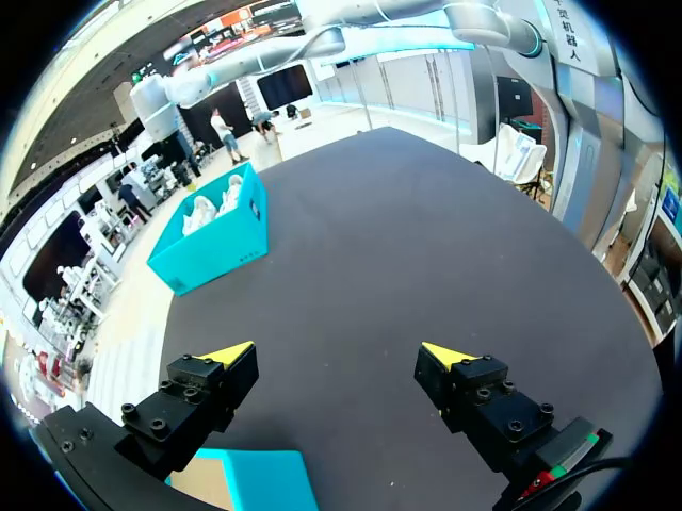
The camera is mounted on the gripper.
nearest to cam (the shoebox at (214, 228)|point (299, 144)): shoebox at (214, 228)
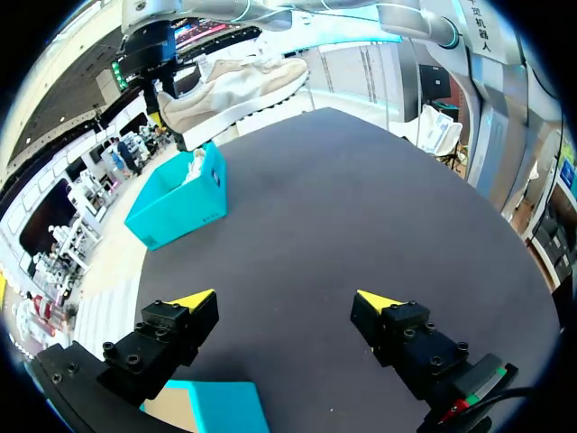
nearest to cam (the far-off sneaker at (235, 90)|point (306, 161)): far-off sneaker at (235, 90)
